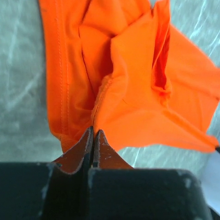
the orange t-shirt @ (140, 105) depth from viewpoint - 318 mm
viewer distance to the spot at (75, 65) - 224 mm
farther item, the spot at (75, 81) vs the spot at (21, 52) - the spot at (75, 81)
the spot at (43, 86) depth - 214 mm
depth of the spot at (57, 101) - 218 mm
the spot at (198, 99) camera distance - 489 mm
